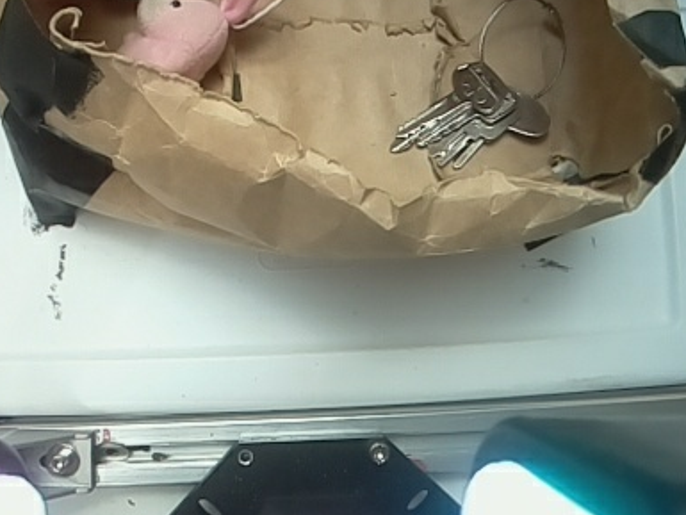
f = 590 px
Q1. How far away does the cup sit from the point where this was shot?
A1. not in the image

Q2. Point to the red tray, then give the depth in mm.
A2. red tray not found

Q3. At what distance from the camera does the keys appear?
A3. 300 mm

